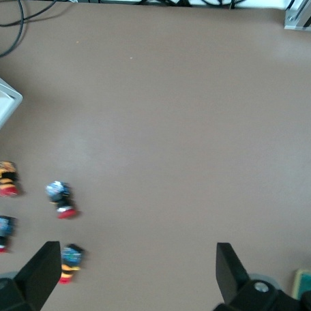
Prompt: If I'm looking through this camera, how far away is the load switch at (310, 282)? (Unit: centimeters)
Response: About 47.6 cm

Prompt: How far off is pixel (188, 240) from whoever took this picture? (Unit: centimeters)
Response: About 54.4 cm

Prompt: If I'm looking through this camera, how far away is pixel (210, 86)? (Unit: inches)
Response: About 22.4 in

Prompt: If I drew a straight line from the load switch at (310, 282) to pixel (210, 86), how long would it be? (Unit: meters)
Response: About 0.424 m

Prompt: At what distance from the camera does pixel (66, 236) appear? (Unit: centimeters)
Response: About 58.0 cm

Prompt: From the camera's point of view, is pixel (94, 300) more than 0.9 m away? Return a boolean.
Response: False

